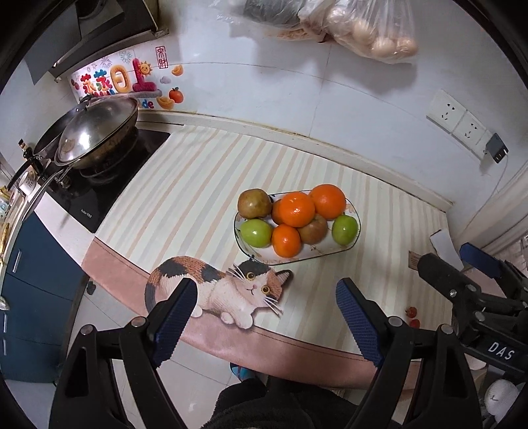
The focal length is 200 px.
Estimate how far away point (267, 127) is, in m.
0.54
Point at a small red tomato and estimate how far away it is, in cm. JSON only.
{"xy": [411, 312], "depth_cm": 33.5}
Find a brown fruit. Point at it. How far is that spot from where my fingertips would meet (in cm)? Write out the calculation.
Where the fingertips would meet: pixel (265, 276), depth ≈ 13.1 cm
Brown fruit: pixel (316, 230), depth ≈ 36.9 cm
Ahead = object depth - fingertip depth = 36.9 - 13.1 = 23.8 cm
Right of the fingertips ≈ 9.5 cm
Down from the fingertips ≈ -2.3 cm
Total distance = sqrt(ahead^2 + right^2 + down^2) = sqrt(23.8^2 + 9.5^2 + (-2.3)^2) = 25.7 cm
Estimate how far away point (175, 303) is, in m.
0.09
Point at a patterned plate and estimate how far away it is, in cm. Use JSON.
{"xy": [266, 255], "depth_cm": 39.1}
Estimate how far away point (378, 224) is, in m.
0.46
